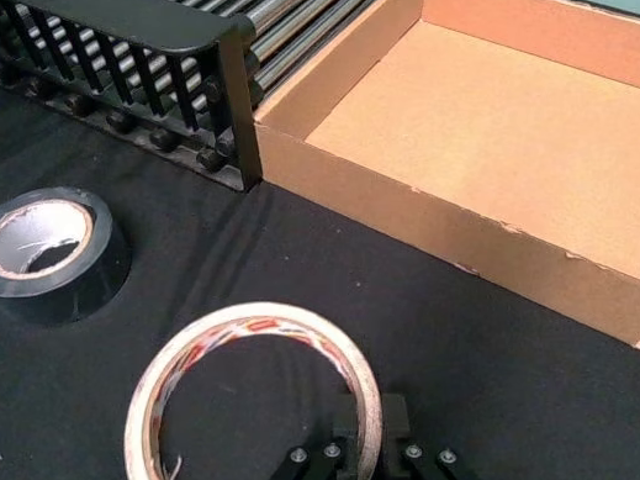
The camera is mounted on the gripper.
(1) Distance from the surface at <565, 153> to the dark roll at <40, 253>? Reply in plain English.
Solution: Roughly 28.0 centimetres.
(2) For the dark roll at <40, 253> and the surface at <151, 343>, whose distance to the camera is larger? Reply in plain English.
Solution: The dark roll at <40, 253> is more distant.
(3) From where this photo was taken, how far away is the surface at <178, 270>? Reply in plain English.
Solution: The surface at <178, 270> sits about 22.9 centimetres away.
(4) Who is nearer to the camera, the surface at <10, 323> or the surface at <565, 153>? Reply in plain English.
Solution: That's the surface at <10, 323>.
